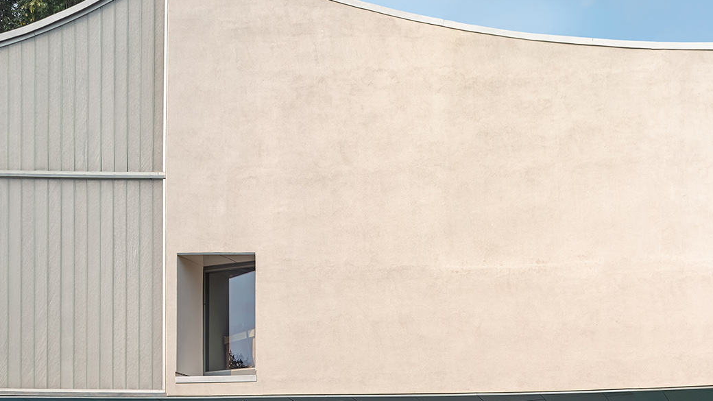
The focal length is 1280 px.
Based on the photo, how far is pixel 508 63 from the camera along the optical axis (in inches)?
828

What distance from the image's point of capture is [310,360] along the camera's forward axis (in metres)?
21.3

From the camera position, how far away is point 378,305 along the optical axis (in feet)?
69.4

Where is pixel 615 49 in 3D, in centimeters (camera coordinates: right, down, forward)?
(416, -244, 2046)

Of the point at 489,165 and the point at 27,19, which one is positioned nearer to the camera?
the point at 489,165

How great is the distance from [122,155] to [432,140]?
5.21 m

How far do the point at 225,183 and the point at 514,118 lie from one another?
497cm

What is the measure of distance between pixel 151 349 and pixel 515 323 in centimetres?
597

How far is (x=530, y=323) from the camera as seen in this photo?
20411 mm

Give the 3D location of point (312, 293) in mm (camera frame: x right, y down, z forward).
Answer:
(-699, 1546, 21426)

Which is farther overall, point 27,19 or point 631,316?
point 27,19

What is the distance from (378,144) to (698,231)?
5.49 m

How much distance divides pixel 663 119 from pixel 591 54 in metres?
1.60

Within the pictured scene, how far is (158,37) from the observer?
74.0 ft

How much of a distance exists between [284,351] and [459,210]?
3708 mm

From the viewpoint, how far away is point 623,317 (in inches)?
785

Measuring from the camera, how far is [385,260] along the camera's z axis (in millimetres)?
21209

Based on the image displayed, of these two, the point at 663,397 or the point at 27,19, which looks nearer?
the point at 663,397

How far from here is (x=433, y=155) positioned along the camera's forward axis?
21.2m

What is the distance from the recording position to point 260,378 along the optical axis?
21.4 metres

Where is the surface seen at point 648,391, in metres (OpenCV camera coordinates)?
(4.59, 3.00, 19.74)
